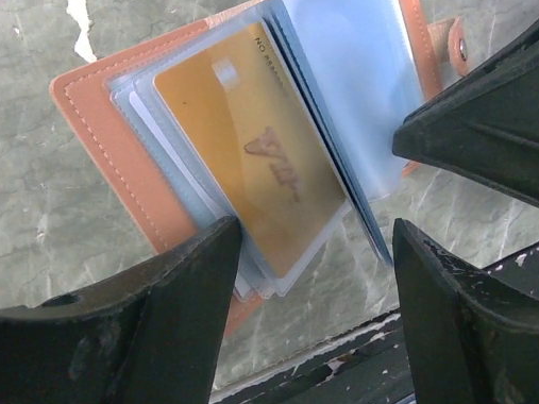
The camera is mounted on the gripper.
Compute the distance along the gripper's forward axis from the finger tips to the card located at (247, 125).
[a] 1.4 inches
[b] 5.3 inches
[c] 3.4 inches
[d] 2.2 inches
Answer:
a
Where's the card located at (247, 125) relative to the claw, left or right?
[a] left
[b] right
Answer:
a
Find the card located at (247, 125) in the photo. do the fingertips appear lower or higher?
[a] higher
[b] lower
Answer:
b
